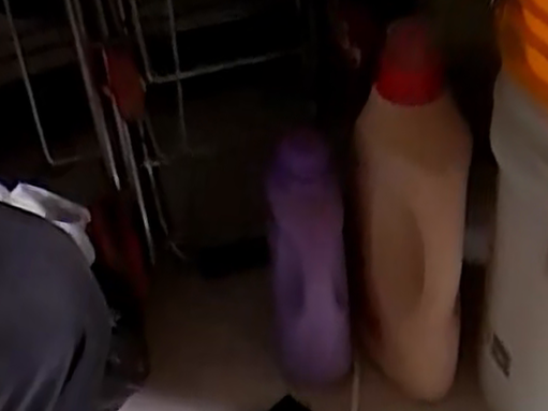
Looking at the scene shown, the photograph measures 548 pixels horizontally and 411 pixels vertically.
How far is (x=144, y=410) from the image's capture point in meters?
0.864

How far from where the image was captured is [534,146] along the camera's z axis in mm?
623

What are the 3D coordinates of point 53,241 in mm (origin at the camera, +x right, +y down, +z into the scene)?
(-97, 16, 356)

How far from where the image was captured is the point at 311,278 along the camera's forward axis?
0.761 meters

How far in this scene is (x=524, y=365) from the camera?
0.753m

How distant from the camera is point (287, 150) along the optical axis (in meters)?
0.736

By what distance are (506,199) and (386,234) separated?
0.341 feet

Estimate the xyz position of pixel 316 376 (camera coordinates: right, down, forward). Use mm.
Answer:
(43, 174, 838)

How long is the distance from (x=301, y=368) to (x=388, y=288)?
0.450 ft

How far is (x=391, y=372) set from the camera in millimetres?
853

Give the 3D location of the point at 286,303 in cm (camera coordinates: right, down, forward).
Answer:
(1.2, 9.5, 79.9)

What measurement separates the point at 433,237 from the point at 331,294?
12.1 cm

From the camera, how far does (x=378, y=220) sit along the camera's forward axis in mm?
707

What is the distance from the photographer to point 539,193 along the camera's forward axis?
63.9 cm

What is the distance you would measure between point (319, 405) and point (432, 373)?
11.9cm

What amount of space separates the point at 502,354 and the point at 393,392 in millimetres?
145

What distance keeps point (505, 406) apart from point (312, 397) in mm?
185

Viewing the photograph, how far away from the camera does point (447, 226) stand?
27.04 inches
